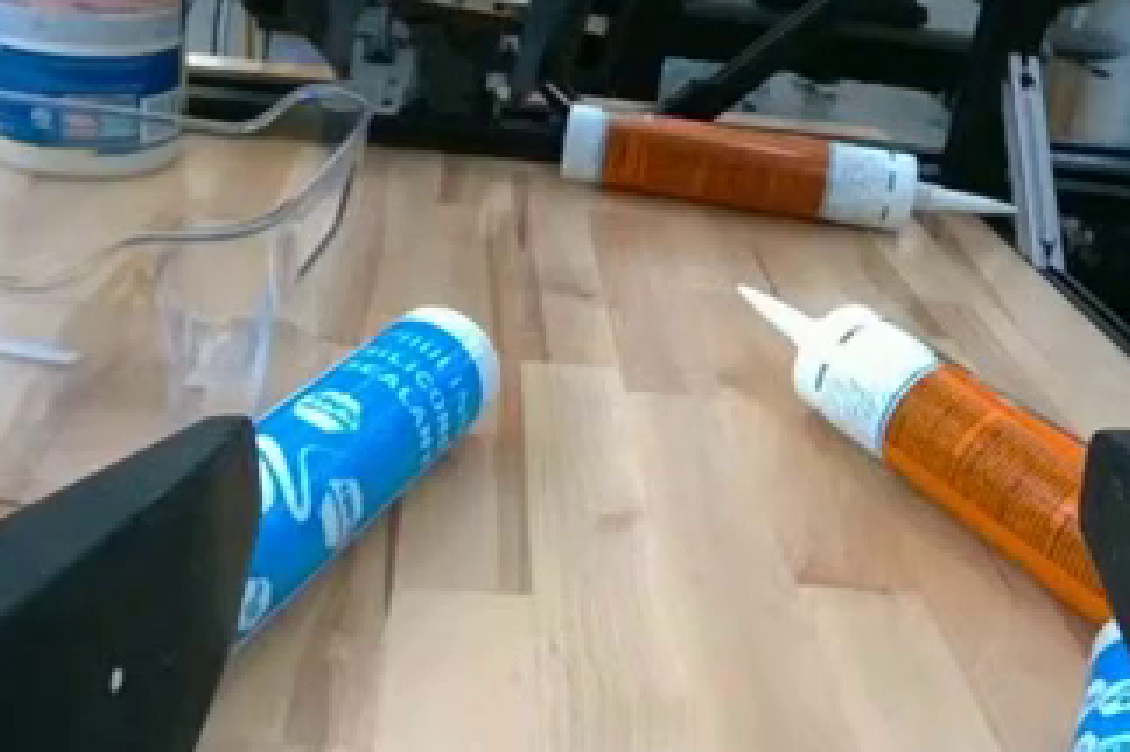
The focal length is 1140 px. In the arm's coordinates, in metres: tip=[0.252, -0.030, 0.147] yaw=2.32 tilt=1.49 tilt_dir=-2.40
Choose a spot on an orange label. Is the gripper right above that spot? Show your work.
Orange label: pixel (988, 459)
Where the gripper would land: below the picture
Offset right in the picture ≈ 0.148 m
Offset up in the picture ≈ 0.237 m
Picture right, in the arm's axes = (cos(yaw), sin(yaw)) = (cos(2.32), sin(2.32)) = (-0.681, 0.732)
Picture up, in the arm's axes = (-sin(yaw), cos(yaw)) = (-0.732, -0.681)
Move = offset right · picture right + offset up · picture up = 0.148 · (-0.681, 0.732) + 0.237 · (-0.732, -0.681) = (-0.274, -0.053) m
Target = tip + move = (0.252, -0.030) + (-0.274, -0.053) = (-0.022, -0.083) m
Length of the move = √((-0.274)² + (-0.053)²) = 0.279 m
Lined up (within 0.02 m)? 0.279 ≥ 0.02, so no
